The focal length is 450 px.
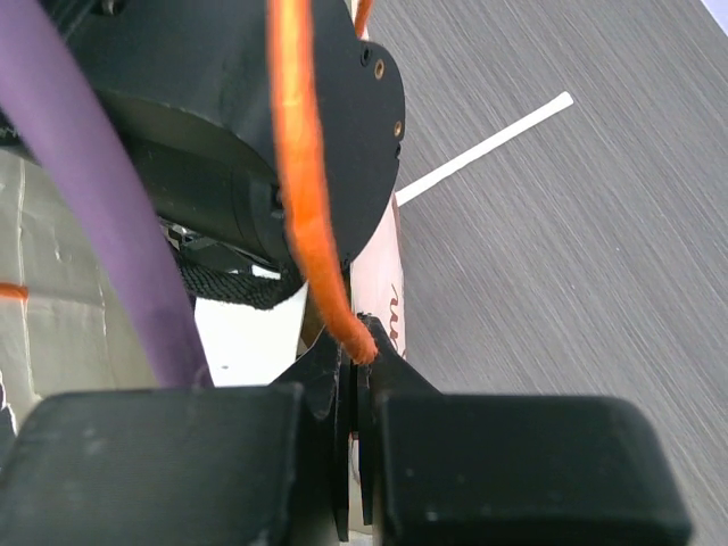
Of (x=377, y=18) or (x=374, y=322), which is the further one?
(x=377, y=18)

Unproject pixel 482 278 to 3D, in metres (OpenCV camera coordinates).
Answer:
(0.113, 0.005, 0.430)

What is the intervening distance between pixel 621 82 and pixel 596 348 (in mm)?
293

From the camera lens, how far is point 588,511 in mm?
30

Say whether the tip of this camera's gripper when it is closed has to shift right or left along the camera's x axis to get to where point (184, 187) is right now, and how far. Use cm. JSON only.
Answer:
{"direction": "left", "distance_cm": 4.3}

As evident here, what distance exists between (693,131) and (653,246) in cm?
14.4

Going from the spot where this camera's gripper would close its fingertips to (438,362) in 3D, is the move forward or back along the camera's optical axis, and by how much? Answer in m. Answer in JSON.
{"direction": "forward", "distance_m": 0.263}

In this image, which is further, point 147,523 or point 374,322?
point 374,322

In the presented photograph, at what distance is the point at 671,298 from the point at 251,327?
0.434 m

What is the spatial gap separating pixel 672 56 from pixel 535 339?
0.364 metres

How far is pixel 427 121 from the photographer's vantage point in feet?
1.492

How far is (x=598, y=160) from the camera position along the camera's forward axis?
46.4 centimetres

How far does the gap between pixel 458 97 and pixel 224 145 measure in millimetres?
422

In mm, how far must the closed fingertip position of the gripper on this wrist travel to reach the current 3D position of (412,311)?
273

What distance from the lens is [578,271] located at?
17.32 inches

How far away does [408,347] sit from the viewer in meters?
0.412

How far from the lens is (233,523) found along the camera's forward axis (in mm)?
29

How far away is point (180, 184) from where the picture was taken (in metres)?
0.112

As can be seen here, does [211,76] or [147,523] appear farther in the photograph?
[211,76]

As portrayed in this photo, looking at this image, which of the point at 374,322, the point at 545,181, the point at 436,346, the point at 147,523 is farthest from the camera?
the point at 545,181

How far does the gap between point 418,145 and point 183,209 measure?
0.365 meters

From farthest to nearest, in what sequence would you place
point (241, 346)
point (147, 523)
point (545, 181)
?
1. point (545, 181)
2. point (241, 346)
3. point (147, 523)

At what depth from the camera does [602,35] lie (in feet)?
1.613

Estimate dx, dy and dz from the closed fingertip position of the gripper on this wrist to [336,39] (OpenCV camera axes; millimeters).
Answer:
(-4, -68, -55)

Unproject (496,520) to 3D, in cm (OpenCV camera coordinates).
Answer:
(0.9, 1.7, 3.0)

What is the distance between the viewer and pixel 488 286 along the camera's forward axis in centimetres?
42.9

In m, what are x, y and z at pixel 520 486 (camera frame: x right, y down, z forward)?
(0.011, 0.015, 0.031)
